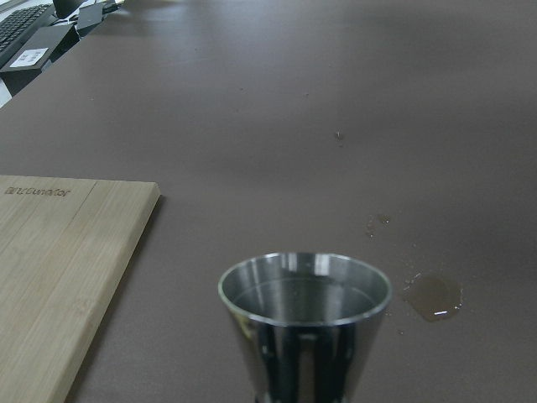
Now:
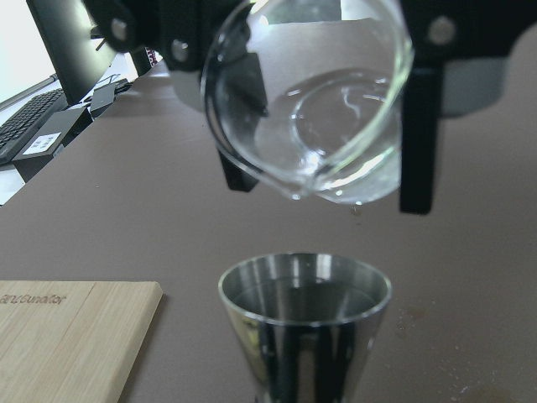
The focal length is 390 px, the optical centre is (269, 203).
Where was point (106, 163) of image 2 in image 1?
[99, 78]
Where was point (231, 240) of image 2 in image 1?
[223, 153]
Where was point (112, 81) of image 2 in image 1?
[97, 1]
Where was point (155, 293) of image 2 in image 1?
[154, 192]
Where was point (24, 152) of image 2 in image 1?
[11, 65]
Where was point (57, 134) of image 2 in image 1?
[44, 49]
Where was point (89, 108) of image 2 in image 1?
[76, 26]
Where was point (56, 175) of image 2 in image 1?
[49, 86]
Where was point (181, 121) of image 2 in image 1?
[174, 43]
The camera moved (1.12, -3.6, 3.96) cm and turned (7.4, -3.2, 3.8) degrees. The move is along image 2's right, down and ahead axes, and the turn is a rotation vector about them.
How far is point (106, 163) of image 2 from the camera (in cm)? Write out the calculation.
Match in image 1: (99, 78)
Lens distortion: small
With the camera's turn undone = (99, 78) rotated by (-7.4, 3.2, -3.8) degrees = (123, 144)
Parallax in y = 144 - 163 = -19 px
Pixels from centre = 144 - 203 = -59 px
Depth = (focal length · move down - pixels from centre · move ahead) / parallax = (390 · (-3.6) - (-59) · 3.96) / (-19) = (-1404 - (-233.64)) / (-19) = -1170.36 / (-19) = 61.6 cm
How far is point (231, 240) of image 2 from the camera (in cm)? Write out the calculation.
Match in image 1: (223, 153)
Lens distortion: small
With the camera's turn undone = (223, 153) rotated by (-7.4, 3.2, -3.8) degrees = (244, 206)
Parallax in y = 206 - 240 = -34 px
Pixels from centre = 206 - 203 = 3 px
Depth = (focal length · move down - pixels from centre · move ahead) / parallax = (390 · (-3.6) - 3 · 3.96) / (-34) = (-1404 - 11.88) / (-34) = -1415.88 / (-34) = 41.6 cm
